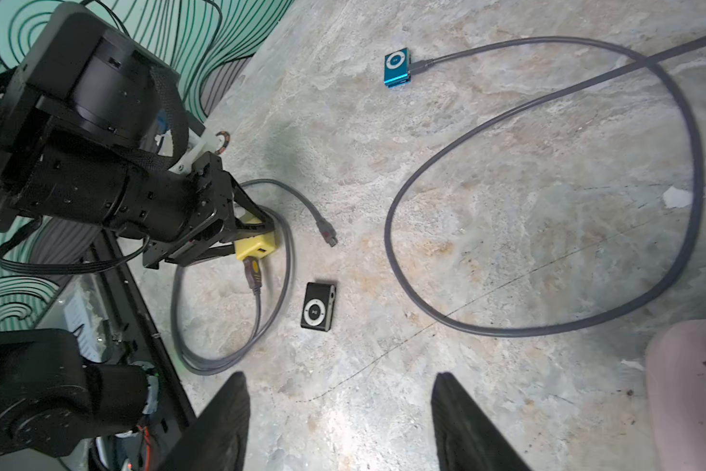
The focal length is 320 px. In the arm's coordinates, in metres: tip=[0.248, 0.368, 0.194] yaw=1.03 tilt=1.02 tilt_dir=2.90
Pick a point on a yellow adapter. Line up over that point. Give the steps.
Yellow adapter: pixel (255, 247)
Where the gripper would land: (446, 392)
Error right in the picture ≈ -0.172 m
Error up in the picture ≈ 0.124 m
Picture right, in the arm's axes = (cos(yaw), sin(yaw)) = (cos(1.03), sin(1.03)) = (0.515, 0.857)
Picture up, in the arm's axes = (-sin(yaw), cos(yaw)) = (-0.857, 0.515)
Move = error right * picture right + error up * picture up = -0.172 * (0.515, 0.857) + 0.124 * (-0.857, 0.515) = (-0.195, -0.084) m
Goal = tip + move = (0.248, 0.368) + (-0.195, -0.084) = (0.053, 0.284) m
Distance to move = sqrt((-0.195)^2 + (-0.084)^2) = 0.212 m
Lined up before moving (within 0.02 m)? 0.212 >= 0.02, so no
